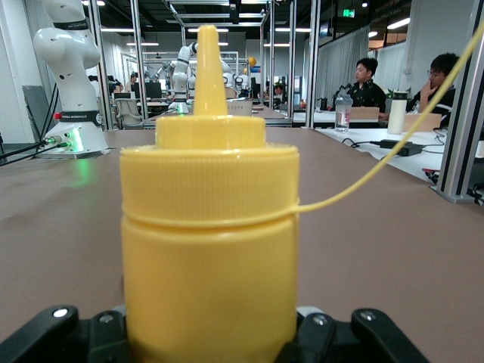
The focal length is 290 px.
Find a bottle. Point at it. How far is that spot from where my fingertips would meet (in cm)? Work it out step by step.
Where the fingertips would meet: at (224, 289), depth ≈ 16.4 cm
Bottle: at (210, 249), depth ≈ 8.1 cm
Forward = object depth − fingertip depth = 8.1 − 16.4 = -8.3 cm
Right of the fingertips ≈ 0.2 cm
Down from the fingertips ≈ -4.1 cm
Straight-line distance = √(forward² + right² + down²) = √((-8.3)² + 0.2² + (-4.1)²) = 9.3 cm
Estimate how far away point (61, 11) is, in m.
0.911
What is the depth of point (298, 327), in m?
0.115
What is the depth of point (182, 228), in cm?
8.1
